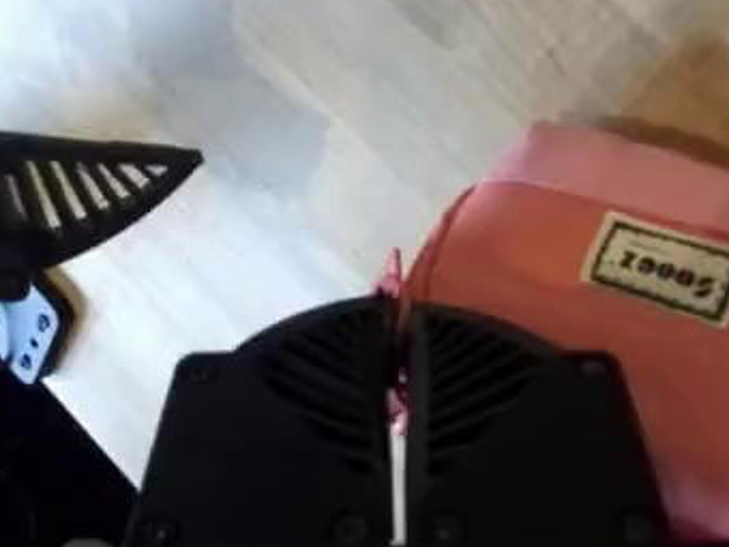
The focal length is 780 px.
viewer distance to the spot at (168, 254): 0.361m.
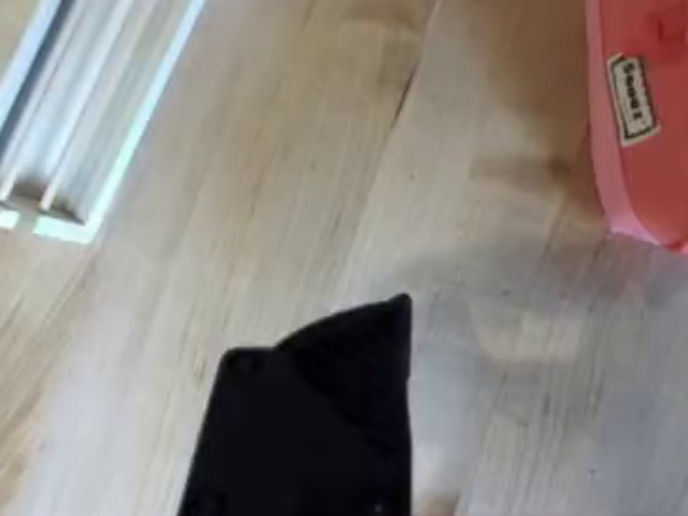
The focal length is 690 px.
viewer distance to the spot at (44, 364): 0.395m.
